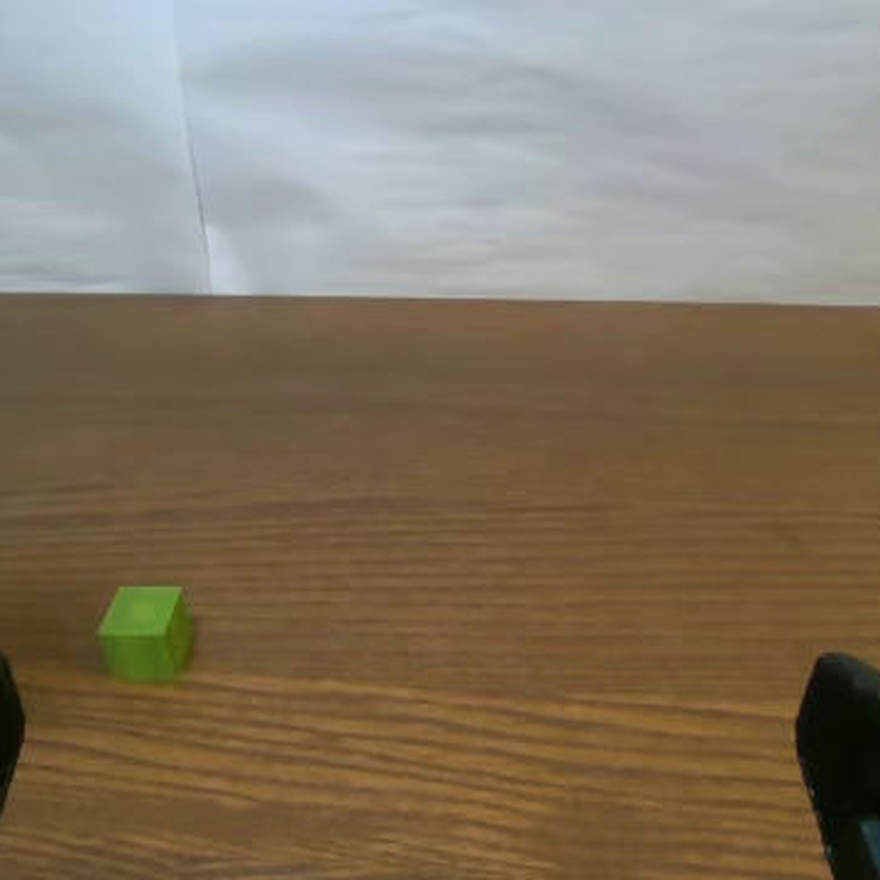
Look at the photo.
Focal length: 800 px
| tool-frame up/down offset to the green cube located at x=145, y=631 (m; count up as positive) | -0.13 |
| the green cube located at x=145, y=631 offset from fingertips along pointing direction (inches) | 6 |
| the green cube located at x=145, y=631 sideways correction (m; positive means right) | -0.10 |
